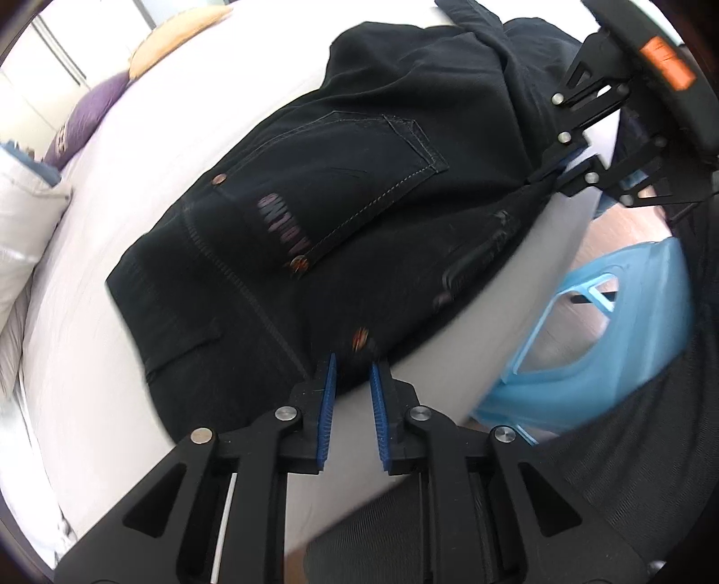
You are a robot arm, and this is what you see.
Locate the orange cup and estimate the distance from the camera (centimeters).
This image doesn't seem to have an orange cup in it.

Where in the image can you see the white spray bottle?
No white spray bottle in view, so I can't say.

Estimate how far from the lens the white bed at [148, 148] is. Use centimeters.
Around 27.5 cm.

